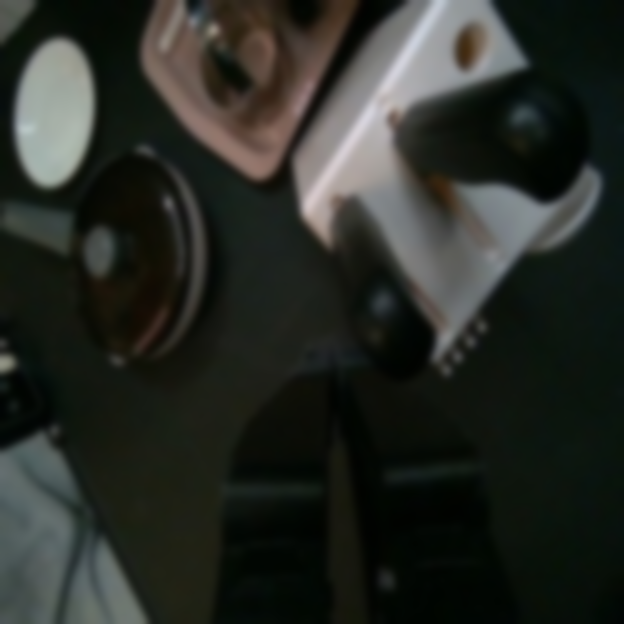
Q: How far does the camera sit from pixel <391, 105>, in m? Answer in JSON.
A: {"result_m": 0.11}
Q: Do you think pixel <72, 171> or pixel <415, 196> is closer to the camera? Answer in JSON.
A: {"result": "pixel <415, 196>"}
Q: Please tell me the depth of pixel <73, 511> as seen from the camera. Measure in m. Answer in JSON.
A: {"result_m": 0.55}
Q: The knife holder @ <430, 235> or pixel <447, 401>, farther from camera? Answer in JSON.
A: {"result": "pixel <447, 401>"}
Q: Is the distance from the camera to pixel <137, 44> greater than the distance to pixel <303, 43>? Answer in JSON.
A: {"result": true}
